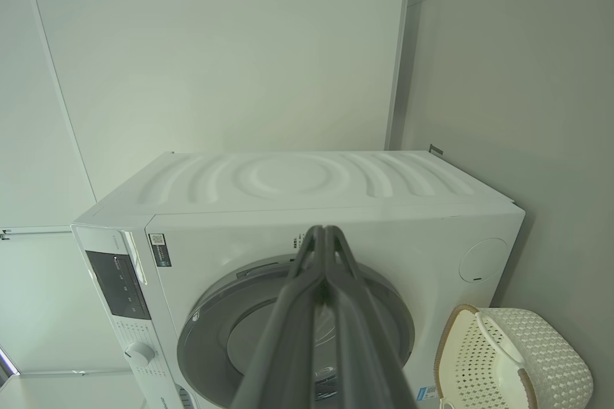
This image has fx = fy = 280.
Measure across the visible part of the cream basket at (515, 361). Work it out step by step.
Physical size ≈ 27.4 cm
Edges: (435, 361), (582, 361)
Apparent size = 582 - 435 = 147 px
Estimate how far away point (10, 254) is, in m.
1.090
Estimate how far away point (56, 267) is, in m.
1.135
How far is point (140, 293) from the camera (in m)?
0.507
